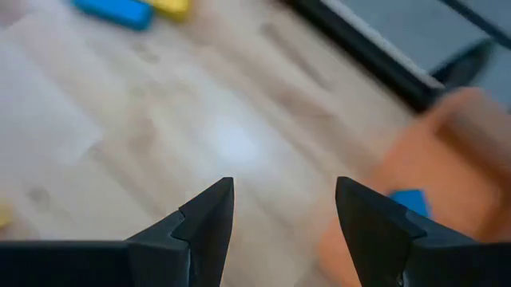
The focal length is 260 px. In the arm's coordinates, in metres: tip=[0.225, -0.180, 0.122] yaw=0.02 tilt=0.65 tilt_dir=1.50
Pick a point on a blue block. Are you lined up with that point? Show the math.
Blue block: pixel (128, 12)
Where the gripper would land if it went straight down: (260, 206)
Gap right in the picture ~ -0.131 m
Gap up in the picture ~ 0.180 m
Picture right, in the arm's axes = (cos(yaw), sin(yaw)) = (cos(0.02), sin(0.02)) = (1.000, 0.020)
Picture up, in the arm's axes = (-sin(yaw), cos(yaw)) = (-0.020, 1.000)
Move = gap right * picture right + gap up * picture up = -0.131 * (1.000, 0.020) + 0.180 * (-0.020, 1.000) = (-0.135, 0.177) m
New position = tip + move = (0.225, -0.180) + (-0.135, 0.177) = (0.090, -0.003) m
Length of the move = sqrt((-0.135)**2 + 0.177**2) = 0.223 m
Lined up (within 0.02 m)? 0.223 >= 0.02, so no
